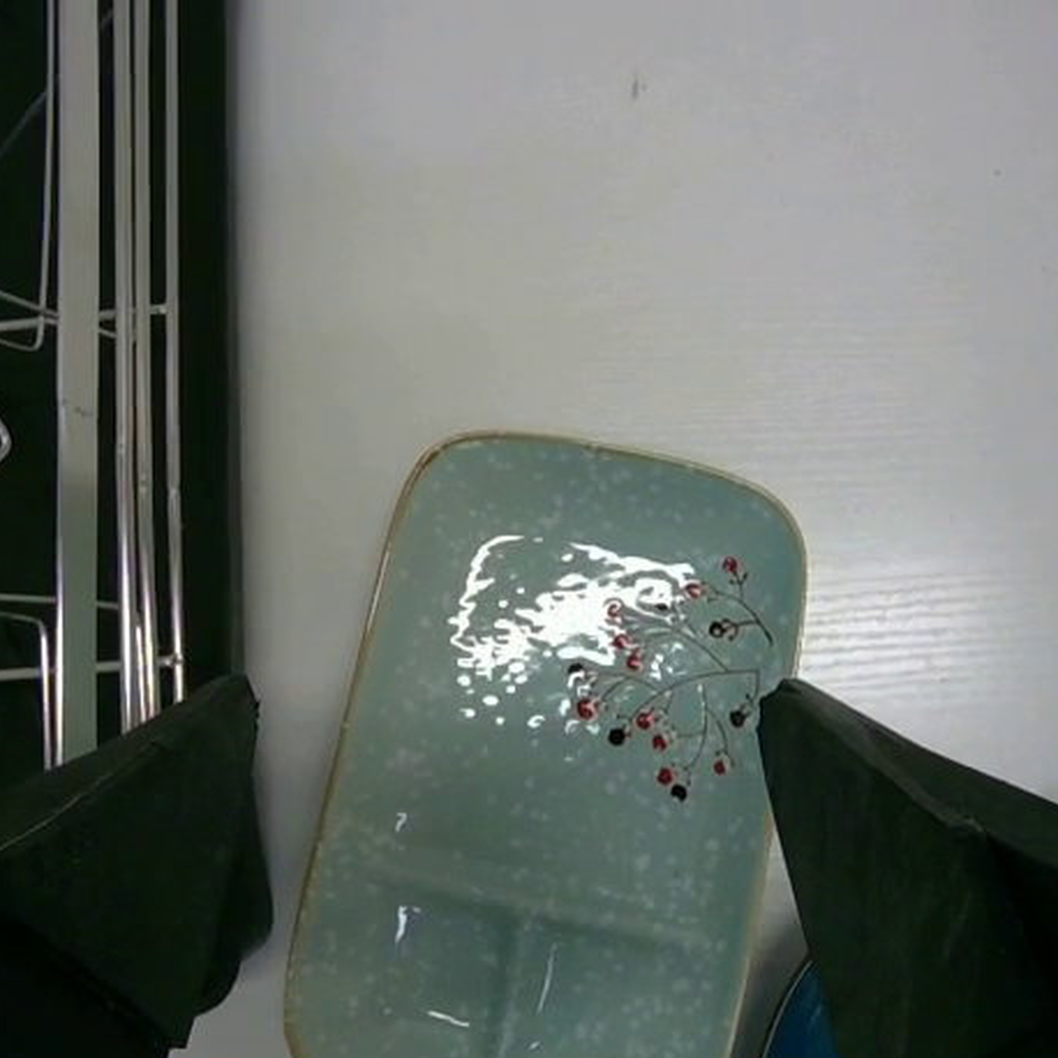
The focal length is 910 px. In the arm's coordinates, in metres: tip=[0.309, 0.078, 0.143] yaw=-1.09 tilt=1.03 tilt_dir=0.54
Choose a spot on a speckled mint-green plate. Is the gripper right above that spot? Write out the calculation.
Speckled mint-green plate: at (523, 929)
Spot straight below the gripper: (557, 710)
Error right in the image ≈ -0.012 m
Error up in the image ≈ -0.069 m
Image right, in the arm's axes = (cos(yaw), sin(yaw)) = (cos(-1.09), sin(-1.09)) = (0.462, -0.887)
Image up, in the arm's axes = (-sin(yaw), cos(yaw)) = (0.887, 0.462)
Move = error right × image right + error up × image up = -0.012 × (0.462, -0.887) + (-0.069) × (0.887, 0.462) = (-0.067, -0.021) m
New position = tip + move = (0.309, 0.078) + (-0.067, -0.021) = (0.242, 0.057) m
Length of the move = √((-0.067)² + (-0.021)²) = 0.070 m
Lined up (within 0.02 m)? 0.070 ≥ 0.02, so no
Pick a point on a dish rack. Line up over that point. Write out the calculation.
Dish rack: at (5, 544)
Spot straight below the gripper: (557, 710)
Error right in the image ≈ -0.185 m
Error up in the image ≈ 0.057 m
Image right, in the arm's axes = (cos(yaw), sin(yaw)) = (cos(-1.09), sin(-1.09)) = (0.462, -0.887)
Image up, in the arm's axes = (-sin(yaw), cos(yaw)) = (0.887, 0.462)
Move = error right × image right + error up × image up = -0.185 × (0.462, -0.887) + 0.057 × (0.887, 0.462) = (-0.035, 0.190) m
New position = tip + move = (0.309, 0.078) + (-0.035, 0.190) = (0.274, 0.268) m
Length of the move = √((-0.035)² + 0.190²) = 0.193 m
Lined up already (within 0.02 m)? 0.193 ≥ 0.02, so no
